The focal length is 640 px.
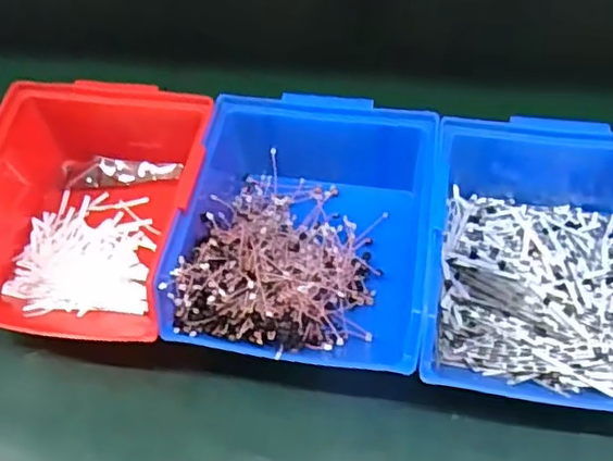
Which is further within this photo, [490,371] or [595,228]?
[595,228]

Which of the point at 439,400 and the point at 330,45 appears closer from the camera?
the point at 439,400

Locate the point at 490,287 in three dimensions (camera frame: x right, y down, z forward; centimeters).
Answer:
(9.6, 3.0, 33.1)

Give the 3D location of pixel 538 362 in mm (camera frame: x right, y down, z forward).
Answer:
(111, 63, 304)

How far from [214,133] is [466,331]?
16.6cm

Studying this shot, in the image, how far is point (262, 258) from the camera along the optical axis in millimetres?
329

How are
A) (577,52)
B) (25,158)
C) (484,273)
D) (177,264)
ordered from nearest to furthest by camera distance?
(177,264) < (484,273) < (25,158) < (577,52)

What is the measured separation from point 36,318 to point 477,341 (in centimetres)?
22.3

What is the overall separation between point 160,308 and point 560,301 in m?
0.199

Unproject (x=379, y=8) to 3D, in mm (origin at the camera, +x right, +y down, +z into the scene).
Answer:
(144, -437, 1247)

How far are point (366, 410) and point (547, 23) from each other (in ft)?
3.621

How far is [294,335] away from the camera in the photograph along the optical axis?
0.303 m

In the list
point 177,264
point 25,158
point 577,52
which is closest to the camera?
point 177,264

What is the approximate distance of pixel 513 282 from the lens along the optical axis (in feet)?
1.083

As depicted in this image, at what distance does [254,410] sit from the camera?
1.066ft

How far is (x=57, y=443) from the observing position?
0.320 m

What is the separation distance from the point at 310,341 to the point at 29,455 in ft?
0.495

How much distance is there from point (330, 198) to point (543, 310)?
0.444 ft

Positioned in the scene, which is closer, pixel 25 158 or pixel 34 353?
pixel 34 353

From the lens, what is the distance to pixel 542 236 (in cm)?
34.8

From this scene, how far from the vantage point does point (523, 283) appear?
329 millimetres

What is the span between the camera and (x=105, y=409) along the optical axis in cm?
32.7

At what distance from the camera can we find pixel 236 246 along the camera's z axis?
0.325 m
